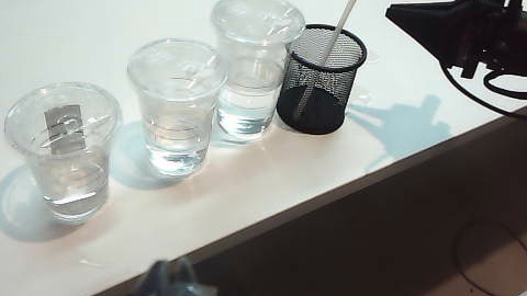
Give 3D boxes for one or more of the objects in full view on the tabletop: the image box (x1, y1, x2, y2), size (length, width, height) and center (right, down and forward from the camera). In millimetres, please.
1. clear plastic cup: [4, 82, 121, 224], [88, 80, 109], [-178, 11, 454] mm
2. clear plastic cup: [127, 39, 227, 177], [88, 72, 126], [-88, -32, 500] mm

